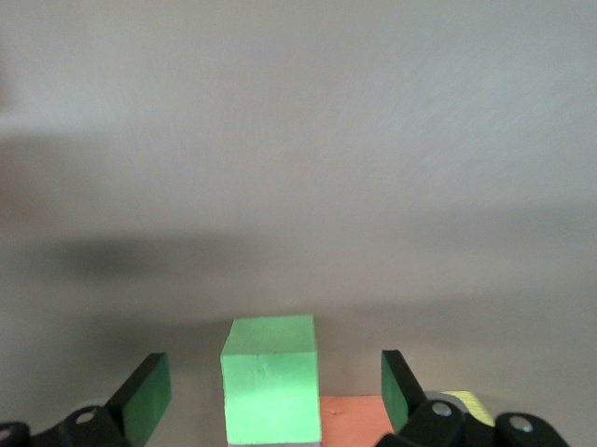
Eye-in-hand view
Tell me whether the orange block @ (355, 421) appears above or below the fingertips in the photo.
Below
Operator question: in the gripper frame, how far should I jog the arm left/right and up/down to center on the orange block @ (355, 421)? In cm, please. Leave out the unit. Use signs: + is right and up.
5.0, -8.7
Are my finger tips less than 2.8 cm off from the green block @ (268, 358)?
No
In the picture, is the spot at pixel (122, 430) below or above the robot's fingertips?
Below
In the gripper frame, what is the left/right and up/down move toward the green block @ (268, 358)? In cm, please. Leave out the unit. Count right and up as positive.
-0.8, -2.4
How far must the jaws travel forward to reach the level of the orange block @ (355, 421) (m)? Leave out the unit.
0.077
